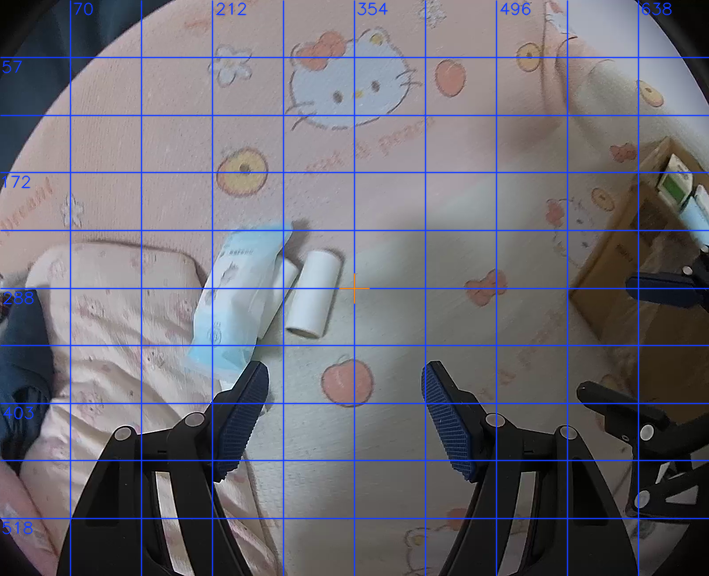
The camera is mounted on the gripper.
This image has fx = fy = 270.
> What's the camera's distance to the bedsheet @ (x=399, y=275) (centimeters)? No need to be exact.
32 cm
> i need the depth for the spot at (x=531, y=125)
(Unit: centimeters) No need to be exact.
31 cm
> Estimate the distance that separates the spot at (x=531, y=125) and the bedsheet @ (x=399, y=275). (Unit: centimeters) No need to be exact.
35 cm
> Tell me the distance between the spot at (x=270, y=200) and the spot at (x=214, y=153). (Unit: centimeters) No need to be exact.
10 cm
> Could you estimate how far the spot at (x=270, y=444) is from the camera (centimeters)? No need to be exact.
27 cm
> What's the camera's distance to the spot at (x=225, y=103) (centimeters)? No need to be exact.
23 cm
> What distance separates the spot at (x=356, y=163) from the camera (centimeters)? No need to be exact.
32 cm
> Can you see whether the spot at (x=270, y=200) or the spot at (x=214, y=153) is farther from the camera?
the spot at (x=270, y=200)
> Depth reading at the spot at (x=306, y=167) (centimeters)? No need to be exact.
31 cm
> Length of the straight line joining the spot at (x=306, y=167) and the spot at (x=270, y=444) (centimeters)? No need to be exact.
33 cm
